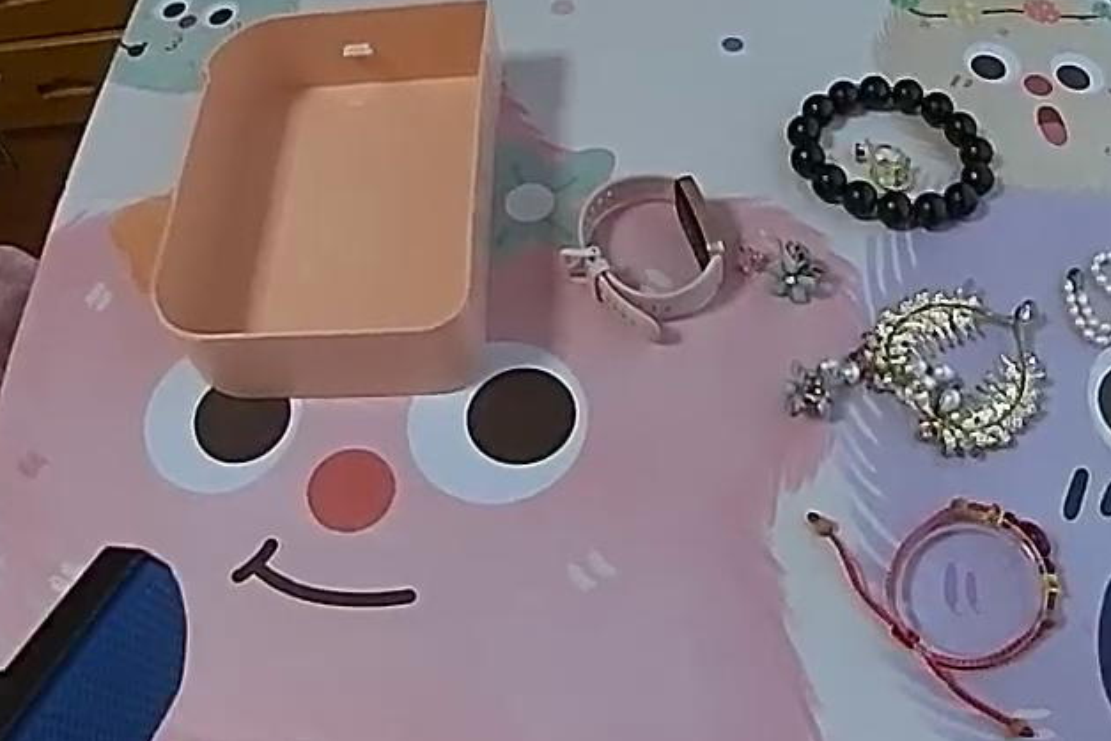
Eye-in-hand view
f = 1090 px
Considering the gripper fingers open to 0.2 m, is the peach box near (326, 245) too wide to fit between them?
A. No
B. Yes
A
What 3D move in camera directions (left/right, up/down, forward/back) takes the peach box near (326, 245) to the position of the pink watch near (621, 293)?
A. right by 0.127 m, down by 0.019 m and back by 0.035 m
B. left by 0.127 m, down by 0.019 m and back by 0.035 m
A
